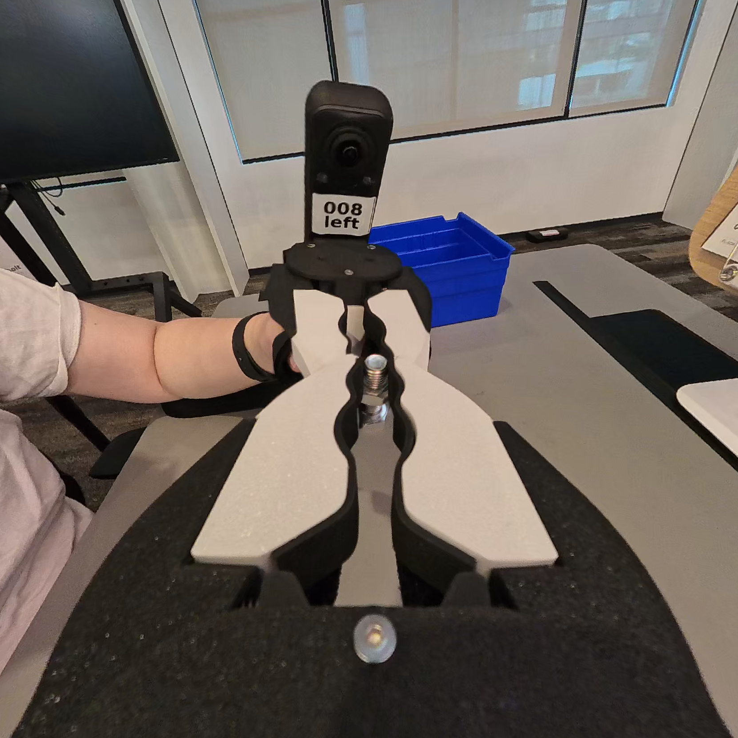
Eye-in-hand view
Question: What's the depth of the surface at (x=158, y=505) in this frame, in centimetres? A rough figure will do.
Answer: 7 centimetres

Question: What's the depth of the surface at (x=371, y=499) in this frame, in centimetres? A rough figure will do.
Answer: 32 centimetres

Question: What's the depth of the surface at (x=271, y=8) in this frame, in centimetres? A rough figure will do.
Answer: 219 centimetres

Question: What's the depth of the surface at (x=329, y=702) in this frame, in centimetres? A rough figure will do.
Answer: 4 centimetres

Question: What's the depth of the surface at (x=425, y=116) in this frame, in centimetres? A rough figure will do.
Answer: 254 centimetres

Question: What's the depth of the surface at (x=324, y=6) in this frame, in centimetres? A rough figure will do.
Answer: 220 centimetres

